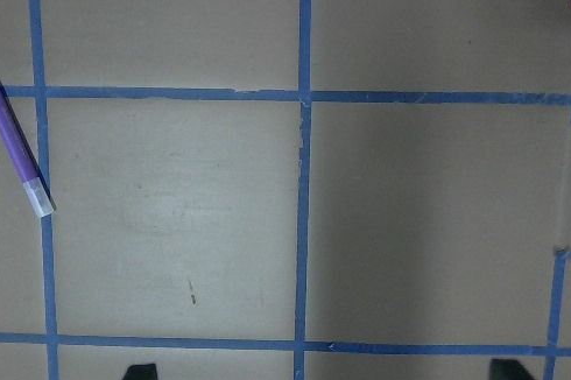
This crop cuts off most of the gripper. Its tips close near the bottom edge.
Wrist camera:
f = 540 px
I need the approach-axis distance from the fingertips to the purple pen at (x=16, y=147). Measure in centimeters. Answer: 34.3 cm or so.
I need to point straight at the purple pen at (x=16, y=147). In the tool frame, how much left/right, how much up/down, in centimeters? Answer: Go 25.6 cm left and 4.8 cm up.
